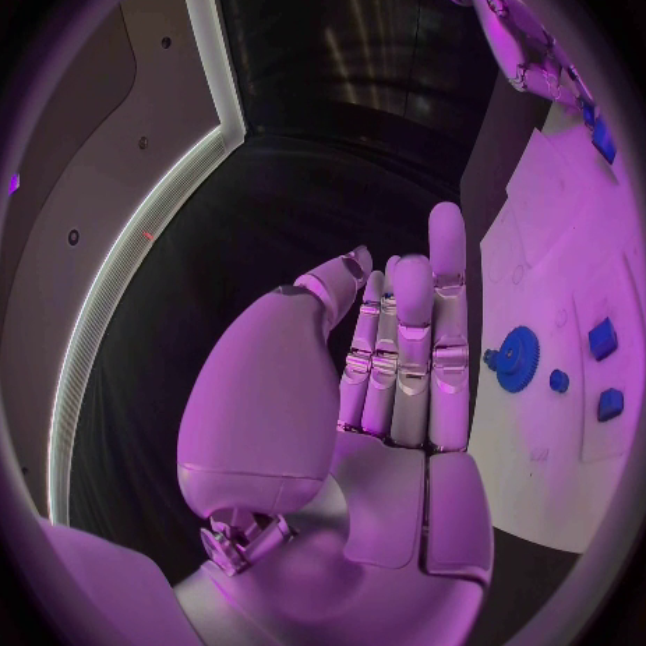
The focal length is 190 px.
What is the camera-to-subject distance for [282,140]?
102.9 cm

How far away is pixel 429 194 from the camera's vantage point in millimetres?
728

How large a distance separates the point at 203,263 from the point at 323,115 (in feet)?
3.19

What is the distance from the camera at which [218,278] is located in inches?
29.51

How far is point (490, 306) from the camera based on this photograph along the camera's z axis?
24.3cm

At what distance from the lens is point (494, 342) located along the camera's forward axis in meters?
0.21

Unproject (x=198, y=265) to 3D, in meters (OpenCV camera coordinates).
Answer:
(-0.603, -0.221, 0.799)

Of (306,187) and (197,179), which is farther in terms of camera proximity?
(197,179)

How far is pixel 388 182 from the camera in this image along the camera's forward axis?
774 mm

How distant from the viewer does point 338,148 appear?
90.5cm

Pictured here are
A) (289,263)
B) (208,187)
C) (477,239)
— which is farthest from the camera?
(208,187)

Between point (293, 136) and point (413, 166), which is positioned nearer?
point (413, 166)

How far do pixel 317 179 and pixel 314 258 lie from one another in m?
0.40

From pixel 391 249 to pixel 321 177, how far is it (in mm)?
470

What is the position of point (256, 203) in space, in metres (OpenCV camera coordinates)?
(-0.335, -0.480, 0.852)

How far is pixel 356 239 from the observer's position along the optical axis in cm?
69.1

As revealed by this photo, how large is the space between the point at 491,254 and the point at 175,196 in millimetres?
1651
